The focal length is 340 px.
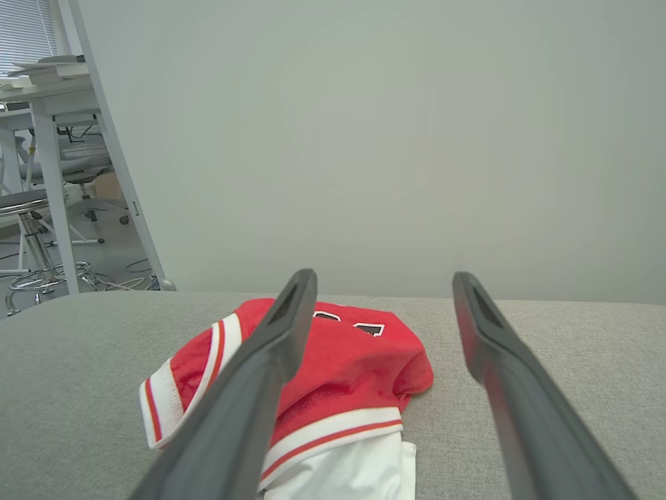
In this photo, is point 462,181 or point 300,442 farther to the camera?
point 462,181

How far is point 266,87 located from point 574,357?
2.112ft

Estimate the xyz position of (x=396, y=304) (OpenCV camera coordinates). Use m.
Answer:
(0.091, 0.078, 0.474)

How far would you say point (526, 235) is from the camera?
580 millimetres

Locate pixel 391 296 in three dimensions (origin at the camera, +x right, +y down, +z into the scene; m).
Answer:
(0.128, 0.101, 0.726)

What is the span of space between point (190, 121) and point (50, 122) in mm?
685

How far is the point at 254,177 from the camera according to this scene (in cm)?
73.4

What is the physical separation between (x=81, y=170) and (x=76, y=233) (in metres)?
0.409

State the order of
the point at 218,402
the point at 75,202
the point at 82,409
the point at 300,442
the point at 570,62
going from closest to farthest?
the point at 218,402 < the point at 300,442 < the point at 82,409 < the point at 570,62 < the point at 75,202

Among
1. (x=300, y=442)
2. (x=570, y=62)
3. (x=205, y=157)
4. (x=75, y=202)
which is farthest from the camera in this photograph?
(x=75, y=202)

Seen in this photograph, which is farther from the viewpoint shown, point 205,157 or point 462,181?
point 205,157

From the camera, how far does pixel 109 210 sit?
271.0 cm

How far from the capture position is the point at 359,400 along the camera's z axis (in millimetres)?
236

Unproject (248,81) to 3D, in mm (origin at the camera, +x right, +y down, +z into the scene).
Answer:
(-158, -316, 654)

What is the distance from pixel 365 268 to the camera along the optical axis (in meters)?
0.726

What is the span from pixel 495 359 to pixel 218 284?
889 mm

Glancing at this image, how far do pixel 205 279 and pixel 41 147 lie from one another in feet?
2.371

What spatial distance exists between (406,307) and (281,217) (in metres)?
0.389

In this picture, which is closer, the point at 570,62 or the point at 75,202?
the point at 570,62

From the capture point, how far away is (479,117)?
536mm

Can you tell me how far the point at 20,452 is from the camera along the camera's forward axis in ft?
1.006

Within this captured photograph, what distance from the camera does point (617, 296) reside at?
56.2 cm

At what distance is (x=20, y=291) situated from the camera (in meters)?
1.495
